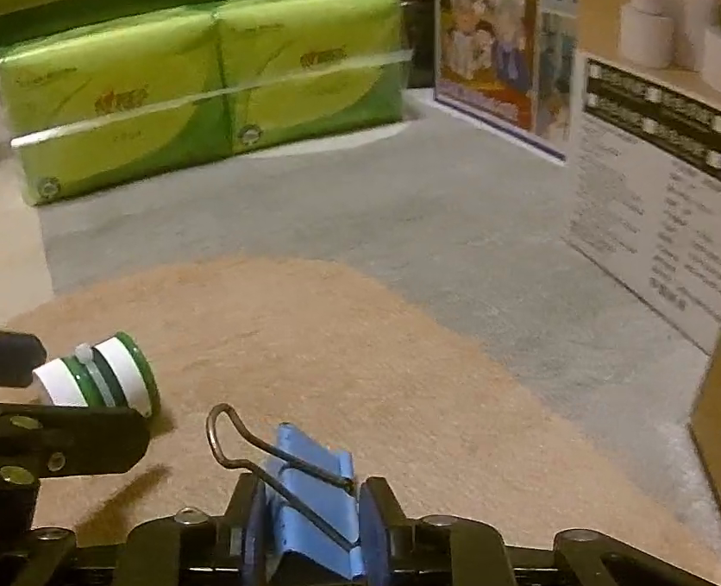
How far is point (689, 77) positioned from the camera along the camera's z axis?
0.202 m

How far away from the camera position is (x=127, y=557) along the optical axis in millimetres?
77

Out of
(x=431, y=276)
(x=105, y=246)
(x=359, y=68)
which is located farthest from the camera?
(x=359, y=68)

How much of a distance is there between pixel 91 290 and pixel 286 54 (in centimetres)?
20.0

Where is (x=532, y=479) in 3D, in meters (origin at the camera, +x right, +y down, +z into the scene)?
(0.051, 0.054, 0.179)

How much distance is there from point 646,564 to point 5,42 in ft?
1.413

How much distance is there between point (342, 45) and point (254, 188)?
12.1 cm

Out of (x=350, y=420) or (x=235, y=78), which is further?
(x=235, y=78)

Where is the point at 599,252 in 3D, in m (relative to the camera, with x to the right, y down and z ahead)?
(0.108, -0.019, 0.277)

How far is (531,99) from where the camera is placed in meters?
0.397

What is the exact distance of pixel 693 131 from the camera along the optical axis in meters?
0.209

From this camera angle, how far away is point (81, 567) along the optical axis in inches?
3.08

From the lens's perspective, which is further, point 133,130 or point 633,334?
point 133,130

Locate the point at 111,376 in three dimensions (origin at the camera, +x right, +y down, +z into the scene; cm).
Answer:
(-7.4, 2.4, 18.1)

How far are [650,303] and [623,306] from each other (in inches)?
0.48

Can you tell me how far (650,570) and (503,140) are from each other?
36.7cm

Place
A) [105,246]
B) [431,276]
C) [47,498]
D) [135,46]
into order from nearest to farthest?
[47,498] → [431,276] → [105,246] → [135,46]

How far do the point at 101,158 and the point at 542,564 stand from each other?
345 mm

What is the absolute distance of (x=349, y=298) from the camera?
0.260 metres

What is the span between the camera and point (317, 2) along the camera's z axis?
1.259 ft

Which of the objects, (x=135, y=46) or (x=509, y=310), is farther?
(x=135, y=46)

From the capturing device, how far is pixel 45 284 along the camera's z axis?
276 mm

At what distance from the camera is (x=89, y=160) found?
1.152 ft
